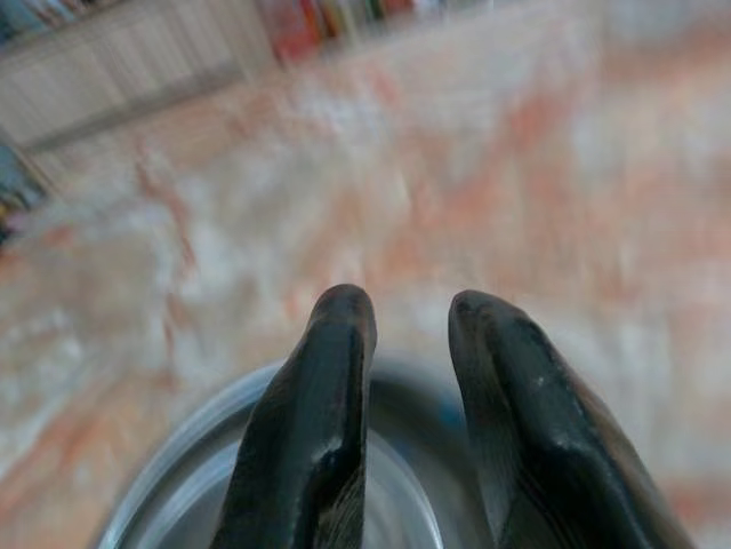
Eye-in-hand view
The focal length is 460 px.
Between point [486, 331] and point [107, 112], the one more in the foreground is point [486, 331].
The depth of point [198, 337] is 313 mm.
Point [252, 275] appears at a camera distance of 345 mm.
